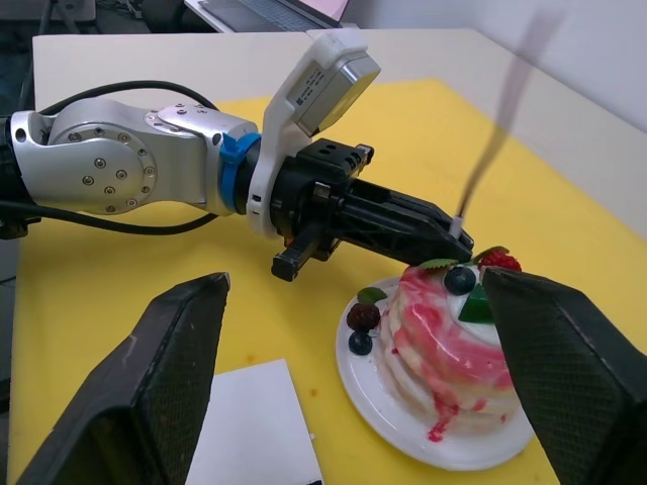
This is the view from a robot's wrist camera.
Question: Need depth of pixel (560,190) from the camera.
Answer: Roughly 42.5 centimeters.

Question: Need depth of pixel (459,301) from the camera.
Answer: Roughly 18.9 centimeters.

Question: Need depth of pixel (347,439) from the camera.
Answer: Roughly 21.4 centimeters.

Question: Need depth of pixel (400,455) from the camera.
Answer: Roughly 21.3 centimeters.

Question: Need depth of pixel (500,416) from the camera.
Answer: Roughly 20.7 centimeters.

